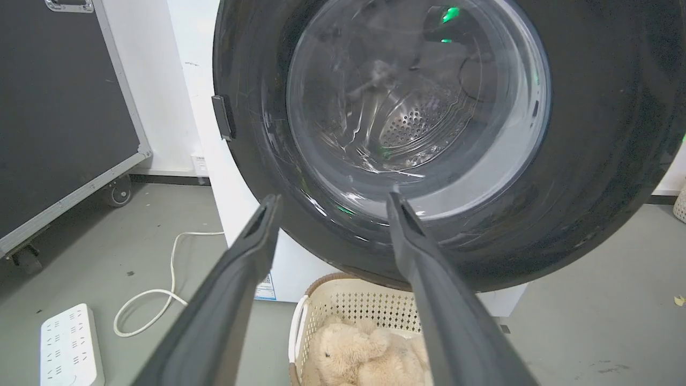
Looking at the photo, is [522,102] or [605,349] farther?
[605,349]

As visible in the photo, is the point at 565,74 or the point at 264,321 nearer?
the point at 565,74

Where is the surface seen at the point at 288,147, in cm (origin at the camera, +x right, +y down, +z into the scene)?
(-8.0, -6.0, 39.9)

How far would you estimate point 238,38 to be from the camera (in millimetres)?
314

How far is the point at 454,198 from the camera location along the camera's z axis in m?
0.428

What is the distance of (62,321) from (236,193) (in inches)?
22.17

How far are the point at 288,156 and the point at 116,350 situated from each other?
58.8 centimetres

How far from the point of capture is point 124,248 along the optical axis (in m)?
0.823

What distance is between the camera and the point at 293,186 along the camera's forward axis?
1.331 ft

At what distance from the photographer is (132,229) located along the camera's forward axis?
0.908 m

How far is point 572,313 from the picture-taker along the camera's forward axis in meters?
0.602

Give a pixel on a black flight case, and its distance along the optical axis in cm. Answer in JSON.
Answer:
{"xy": [59, 106], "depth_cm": 72.2}

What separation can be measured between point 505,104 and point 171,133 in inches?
45.15

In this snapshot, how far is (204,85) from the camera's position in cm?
36.6

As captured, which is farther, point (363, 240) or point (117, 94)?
point (117, 94)

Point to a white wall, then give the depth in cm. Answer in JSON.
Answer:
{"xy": [142, 65], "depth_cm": 91.2}

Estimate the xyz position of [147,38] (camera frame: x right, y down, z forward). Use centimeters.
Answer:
(-65.9, -50.9, 86.3)

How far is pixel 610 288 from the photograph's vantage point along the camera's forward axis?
25.77 inches

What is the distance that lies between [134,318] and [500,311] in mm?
845
